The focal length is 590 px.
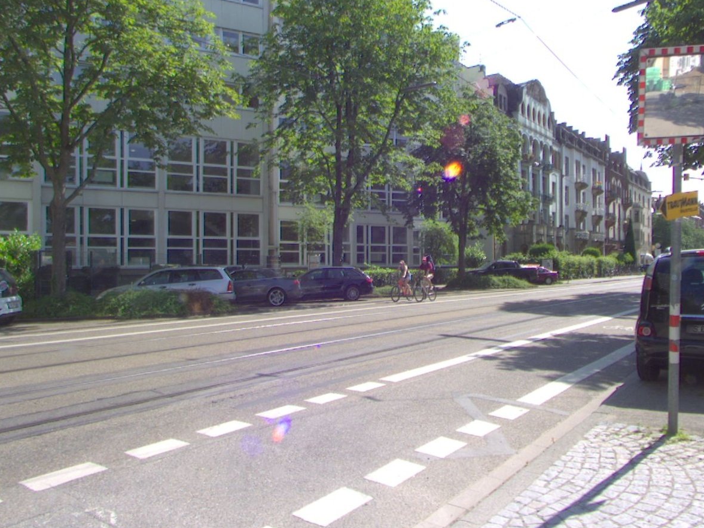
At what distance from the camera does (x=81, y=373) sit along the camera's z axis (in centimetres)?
769

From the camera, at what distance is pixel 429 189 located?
35358mm

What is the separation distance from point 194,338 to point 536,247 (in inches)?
1853

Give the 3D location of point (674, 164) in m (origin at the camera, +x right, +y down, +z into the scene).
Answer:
(18.32, -5.46, 32.96)

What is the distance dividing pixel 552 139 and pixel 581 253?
1292 centimetres

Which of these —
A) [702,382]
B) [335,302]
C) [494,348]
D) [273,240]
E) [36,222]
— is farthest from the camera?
[273,240]

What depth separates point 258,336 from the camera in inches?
454

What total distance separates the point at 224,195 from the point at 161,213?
3366 mm

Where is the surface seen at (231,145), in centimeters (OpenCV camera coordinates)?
(-645, -615, 3167)

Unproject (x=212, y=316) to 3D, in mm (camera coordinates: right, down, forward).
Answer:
(-4120, 1489, 17420)

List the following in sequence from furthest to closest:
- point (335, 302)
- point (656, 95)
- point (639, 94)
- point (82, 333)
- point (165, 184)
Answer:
point (165, 184) → point (335, 302) → point (82, 333) → point (656, 95) → point (639, 94)

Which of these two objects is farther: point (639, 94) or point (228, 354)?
point (228, 354)

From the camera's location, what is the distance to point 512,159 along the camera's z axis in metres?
39.3

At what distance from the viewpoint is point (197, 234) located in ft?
101

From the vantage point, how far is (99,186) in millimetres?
28790

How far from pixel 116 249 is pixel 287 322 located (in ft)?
58.7

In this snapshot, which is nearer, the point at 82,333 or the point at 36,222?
the point at 82,333

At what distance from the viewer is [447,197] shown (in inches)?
1356

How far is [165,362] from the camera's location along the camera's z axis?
28.2 ft

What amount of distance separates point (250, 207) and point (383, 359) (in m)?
24.4

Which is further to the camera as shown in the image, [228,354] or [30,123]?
[30,123]

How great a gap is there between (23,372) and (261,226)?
25.0 metres

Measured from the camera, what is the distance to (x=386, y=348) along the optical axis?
10.0 meters
